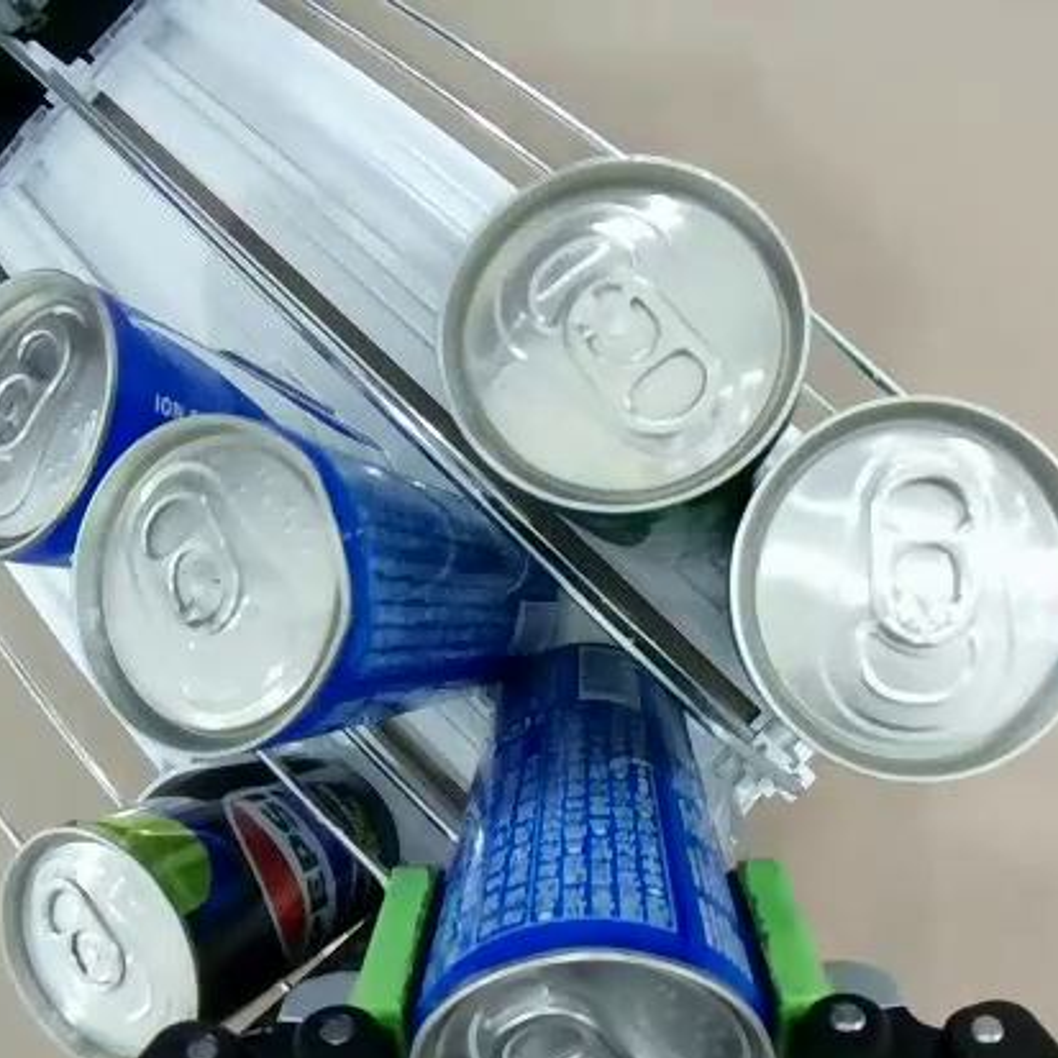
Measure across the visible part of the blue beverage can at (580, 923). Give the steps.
Physical span ≈ 4.3 cm
Opposite edges: (434, 923), (744, 923)
Span in the image = 744 − 434 = 310 px
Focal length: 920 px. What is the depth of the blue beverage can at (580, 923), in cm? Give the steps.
Depth = focal length × physical span ÷ span in the image = 920 × 4.3 ÷ 310 = 12.8 cm
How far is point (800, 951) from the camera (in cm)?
12.0
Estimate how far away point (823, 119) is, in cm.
25.5
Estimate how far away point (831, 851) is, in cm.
26.0
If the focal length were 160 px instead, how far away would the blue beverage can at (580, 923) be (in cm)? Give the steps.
Depth = focal length × physical span ÷ span in the image = 160 × 4.3 ÷ 310 = 2.2 cm
